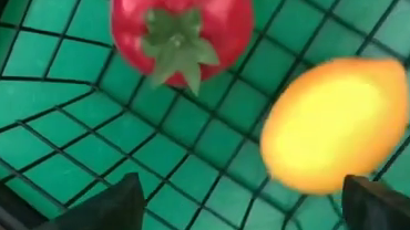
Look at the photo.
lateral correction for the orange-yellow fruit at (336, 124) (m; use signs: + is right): 0.04
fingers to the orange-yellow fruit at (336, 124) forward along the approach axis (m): 0.04
